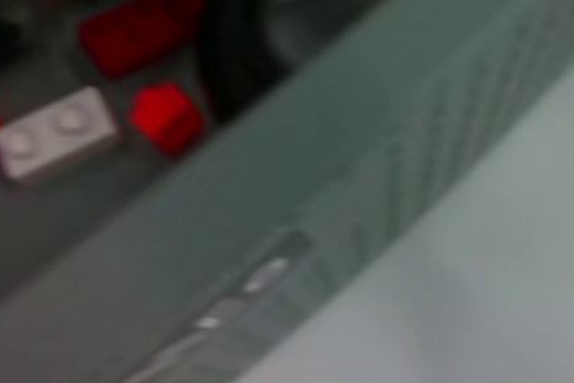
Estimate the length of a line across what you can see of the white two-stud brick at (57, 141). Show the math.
Actual size ~ 1.9 cm
Edges: (41, 107), (69, 167)
Size in the image = sqrt((69 - 41)**2 + (167 - 107)**2) = 66 px
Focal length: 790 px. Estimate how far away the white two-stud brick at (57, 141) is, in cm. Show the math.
Depth = focal length * actual size / size in the image = 790 * 1.9 / 66 = 22.7 cm
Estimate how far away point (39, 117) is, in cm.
22.9
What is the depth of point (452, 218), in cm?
23.5
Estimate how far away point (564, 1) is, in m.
0.144
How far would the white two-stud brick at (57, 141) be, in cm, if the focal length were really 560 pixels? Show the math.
Depth = focal length * actual size / size in the image = 560 * 1.9 / 66 = 16.1 cm
